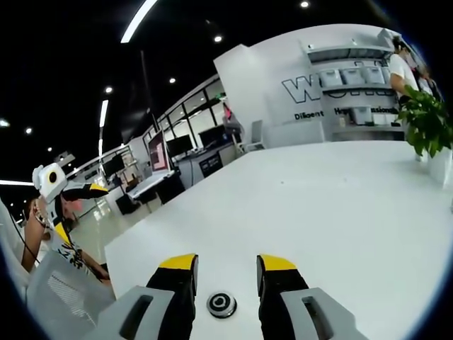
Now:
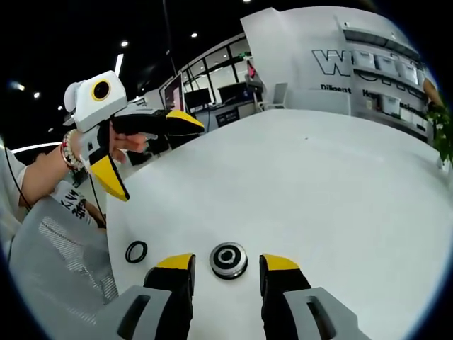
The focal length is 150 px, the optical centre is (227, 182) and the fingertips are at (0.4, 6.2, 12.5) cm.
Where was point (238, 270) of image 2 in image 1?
[230, 310]
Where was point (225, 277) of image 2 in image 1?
[220, 316]
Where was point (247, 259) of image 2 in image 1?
[236, 302]
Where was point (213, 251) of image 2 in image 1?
[208, 298]
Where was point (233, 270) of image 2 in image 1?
[226, 311]
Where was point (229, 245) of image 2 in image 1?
[221, 293]
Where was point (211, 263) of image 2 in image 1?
[208, 307]
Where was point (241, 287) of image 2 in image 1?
[233, 322]
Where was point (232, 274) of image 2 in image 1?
[225, 314]
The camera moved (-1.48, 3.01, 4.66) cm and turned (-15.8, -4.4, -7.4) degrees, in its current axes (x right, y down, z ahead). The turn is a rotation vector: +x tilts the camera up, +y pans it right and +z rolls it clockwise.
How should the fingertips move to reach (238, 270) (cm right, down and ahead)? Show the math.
Same point in image 1: (230, 310)
Lens distortion: too large to triangulate
Estimated depth ≈ 13.6 cm
Right of the camera ≈ 1.1 cm
Down from the camera ≈ 9.0 cm
Offset = (right, down, depth) − fingertips = (1.1, 9.0, 13.6) − (0.4, 6.2, 12.5) = (0.7, 2.8, 1.1) cm
Between the fingers? no
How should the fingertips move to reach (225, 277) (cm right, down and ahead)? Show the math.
Same point in image 1: (220, 316)
Lens distortion: too large to triangulate
Estimated depth ≈ 14.1 cm
Right of the camera ≈ -0.3 cm
Down from the camera ≈ 10.4 cm
Offset = (right, down, depth) − fingertips = (-0.3, 10.4, 14.1) − (0.4, 6.2, 12.5) = (-0.7, 4.2, 1.6) cm
Between the fingers? no
